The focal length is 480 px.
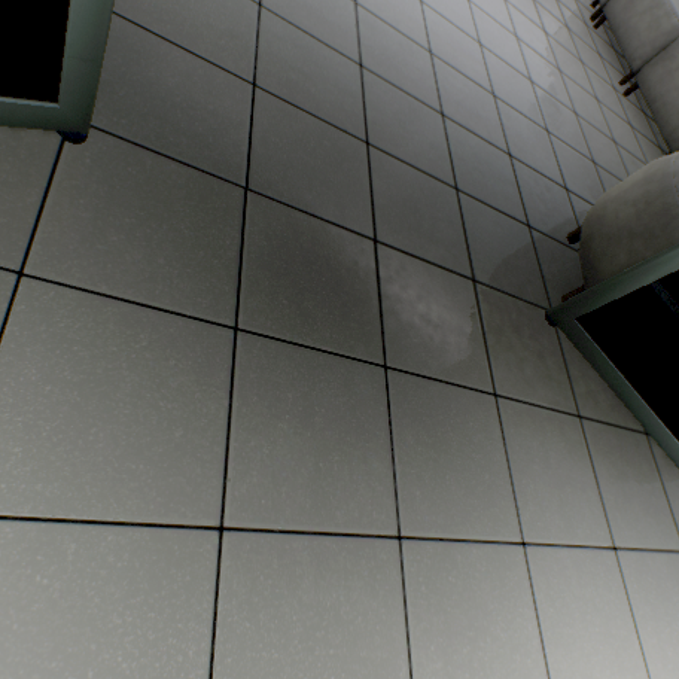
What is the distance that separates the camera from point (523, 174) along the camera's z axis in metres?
2.69

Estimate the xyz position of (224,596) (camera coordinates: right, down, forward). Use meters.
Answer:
(-0.24, 0.54, 0.97)

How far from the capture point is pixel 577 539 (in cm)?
167

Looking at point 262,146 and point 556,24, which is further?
point 556,24

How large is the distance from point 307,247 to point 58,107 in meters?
0.75

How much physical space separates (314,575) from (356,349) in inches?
25.5

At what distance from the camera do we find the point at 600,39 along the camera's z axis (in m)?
5.20

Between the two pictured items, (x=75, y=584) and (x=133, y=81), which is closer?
(x=75, y=584)

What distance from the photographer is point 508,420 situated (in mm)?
1736

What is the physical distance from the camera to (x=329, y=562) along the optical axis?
1.13 metres

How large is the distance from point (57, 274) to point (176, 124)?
2.14 feet

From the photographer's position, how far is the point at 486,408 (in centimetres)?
169

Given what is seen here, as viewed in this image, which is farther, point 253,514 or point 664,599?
point 664,599

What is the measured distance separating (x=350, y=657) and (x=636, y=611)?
1.21 m

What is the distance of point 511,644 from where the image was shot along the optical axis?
4.37 ft

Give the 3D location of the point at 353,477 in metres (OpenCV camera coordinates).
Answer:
(0.04, 0.37, 1.27)

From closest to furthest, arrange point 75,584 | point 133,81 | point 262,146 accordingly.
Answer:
1. point 75,584
2. point 133,81
3. point 262,146

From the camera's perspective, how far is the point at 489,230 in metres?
2.23

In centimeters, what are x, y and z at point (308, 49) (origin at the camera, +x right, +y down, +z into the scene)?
(-13, -121, 202)

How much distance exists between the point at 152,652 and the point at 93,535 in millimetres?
245

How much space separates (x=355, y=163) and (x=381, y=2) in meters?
1.35

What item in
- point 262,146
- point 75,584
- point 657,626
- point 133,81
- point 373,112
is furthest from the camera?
point 373,112

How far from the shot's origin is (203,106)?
1.53 meters
